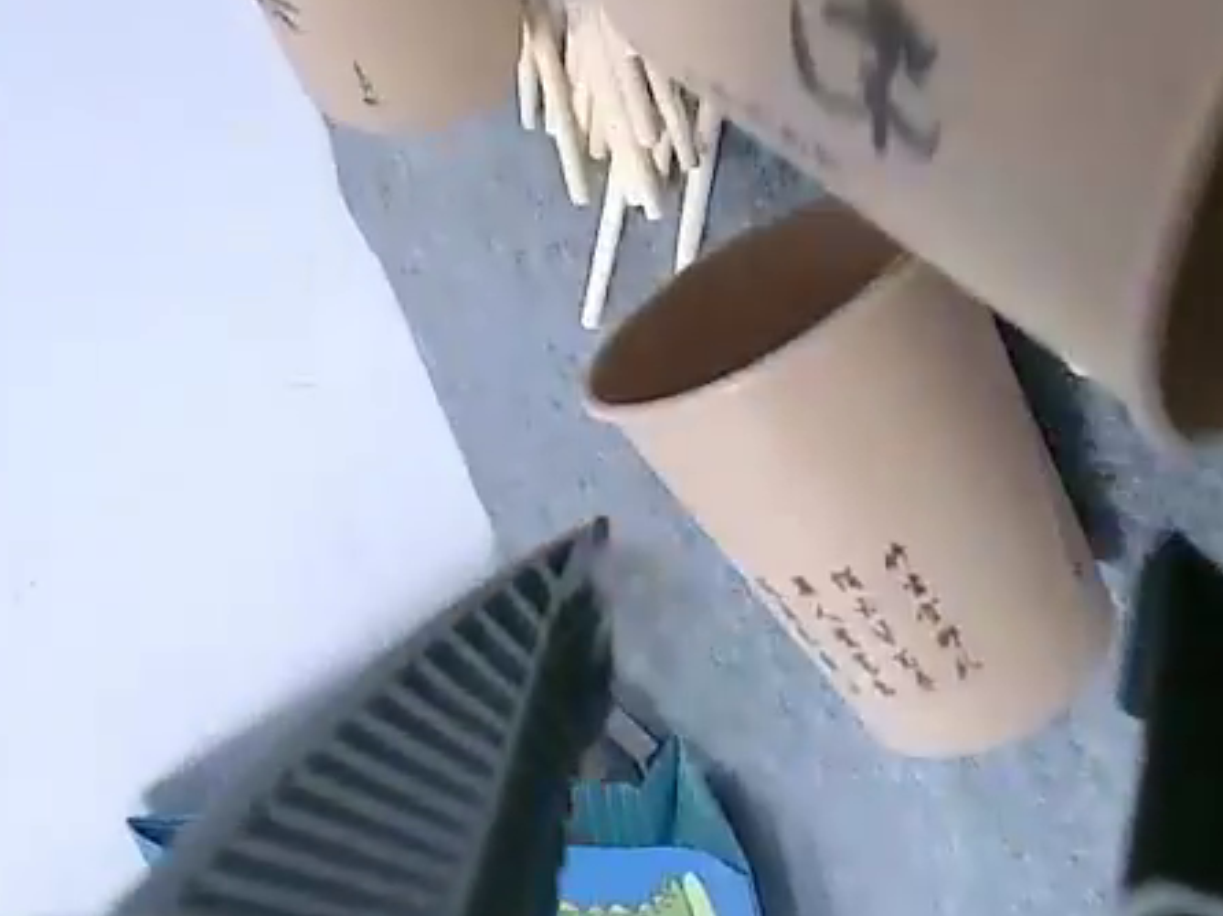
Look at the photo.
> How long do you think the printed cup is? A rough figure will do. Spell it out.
Four inches
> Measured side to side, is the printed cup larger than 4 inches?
No
